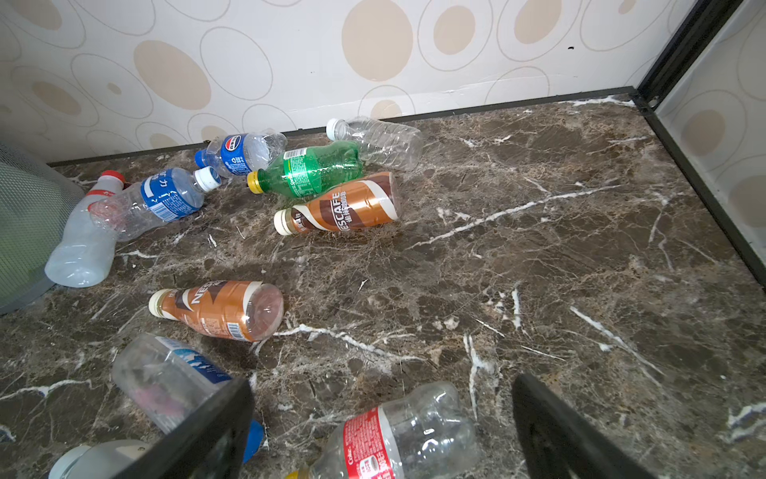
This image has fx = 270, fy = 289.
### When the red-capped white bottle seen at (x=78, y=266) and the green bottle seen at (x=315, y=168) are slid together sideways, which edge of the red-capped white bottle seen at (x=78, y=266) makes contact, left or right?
right

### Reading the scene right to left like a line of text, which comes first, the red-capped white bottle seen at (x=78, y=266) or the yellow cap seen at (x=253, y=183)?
the yellow cap

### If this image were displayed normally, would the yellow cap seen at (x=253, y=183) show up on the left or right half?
left

